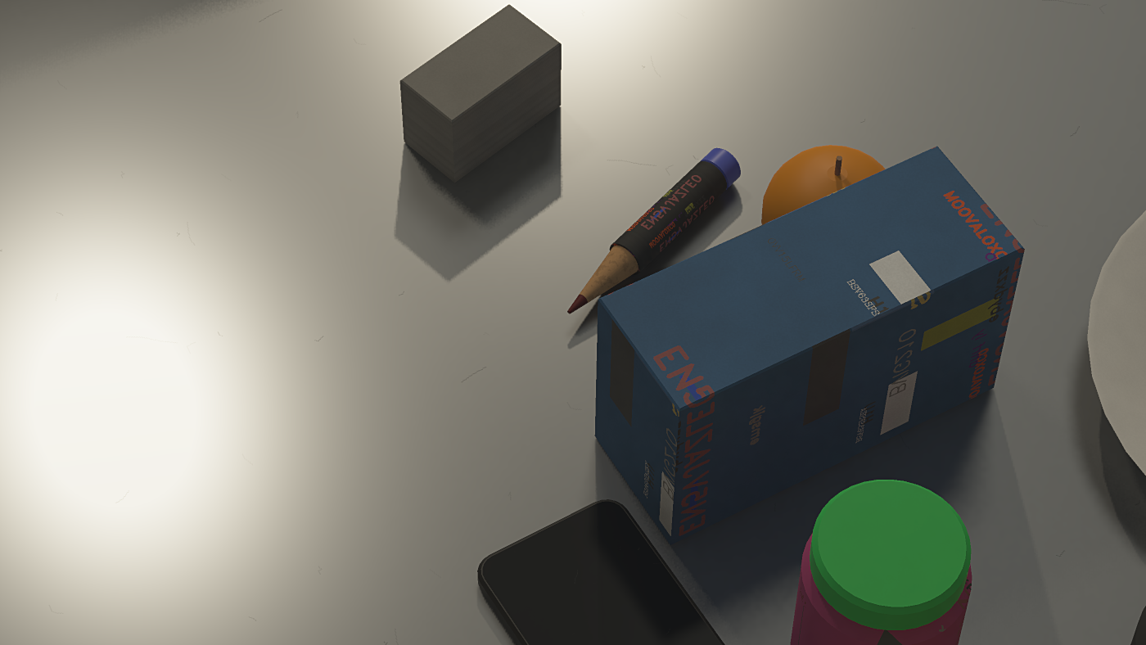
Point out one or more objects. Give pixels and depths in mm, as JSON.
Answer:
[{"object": "jar", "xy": [884, 570], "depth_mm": 978}, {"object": "block", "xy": [481, 92], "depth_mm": 1196}]

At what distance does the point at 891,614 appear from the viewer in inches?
38.16

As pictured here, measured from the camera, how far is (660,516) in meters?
1.103

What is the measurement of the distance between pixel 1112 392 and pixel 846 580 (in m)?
0.206

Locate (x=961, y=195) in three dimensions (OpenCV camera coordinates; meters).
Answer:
(0.155, -0.051, 1.093)

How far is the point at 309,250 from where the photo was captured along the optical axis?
1197 mm

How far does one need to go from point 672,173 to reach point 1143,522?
0.263 metres

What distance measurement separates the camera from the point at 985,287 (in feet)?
3.558

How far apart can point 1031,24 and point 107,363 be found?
1.499 ft

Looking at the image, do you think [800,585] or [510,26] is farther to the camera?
[510,26]

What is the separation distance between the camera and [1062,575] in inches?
43.30

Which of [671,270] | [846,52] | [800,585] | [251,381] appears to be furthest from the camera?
[846,52]

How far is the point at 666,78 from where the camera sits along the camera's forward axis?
4.128 ft

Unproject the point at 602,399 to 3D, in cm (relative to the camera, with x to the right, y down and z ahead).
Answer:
(1.2, 3.1, 110.9)

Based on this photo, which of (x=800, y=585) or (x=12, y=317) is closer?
(x=800, y=585)

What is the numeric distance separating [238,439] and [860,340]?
26.5cm

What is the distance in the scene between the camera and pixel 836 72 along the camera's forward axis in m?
1.261

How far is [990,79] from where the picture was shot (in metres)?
1.259
